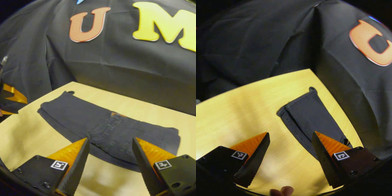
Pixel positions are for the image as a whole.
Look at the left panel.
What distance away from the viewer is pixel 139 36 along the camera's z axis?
1.137ft

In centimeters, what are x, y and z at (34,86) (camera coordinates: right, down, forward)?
(-63.4, -13.6, 81.3)

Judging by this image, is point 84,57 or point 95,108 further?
point 84,57

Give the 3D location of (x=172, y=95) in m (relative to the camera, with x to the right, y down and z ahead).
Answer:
(0.366, -0.019, 0.379)

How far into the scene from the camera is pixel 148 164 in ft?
0.214

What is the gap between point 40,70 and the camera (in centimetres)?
70.7

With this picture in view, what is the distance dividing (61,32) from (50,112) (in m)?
0.642

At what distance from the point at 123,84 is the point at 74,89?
0.332 m

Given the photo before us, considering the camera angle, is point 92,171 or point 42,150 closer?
point 92,171

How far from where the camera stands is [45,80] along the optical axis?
0.761 metres

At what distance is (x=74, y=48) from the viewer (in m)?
0.583

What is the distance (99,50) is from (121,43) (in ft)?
0.478

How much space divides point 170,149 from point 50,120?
468 millimetres

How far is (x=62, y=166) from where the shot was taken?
6.4cm

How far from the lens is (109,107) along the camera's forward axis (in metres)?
0.470

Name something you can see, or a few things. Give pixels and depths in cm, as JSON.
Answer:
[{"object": "wooden table", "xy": [189, 125], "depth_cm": 29.0}]

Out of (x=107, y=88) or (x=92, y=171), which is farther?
(x=107, y=88)

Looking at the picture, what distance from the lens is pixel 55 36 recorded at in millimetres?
561
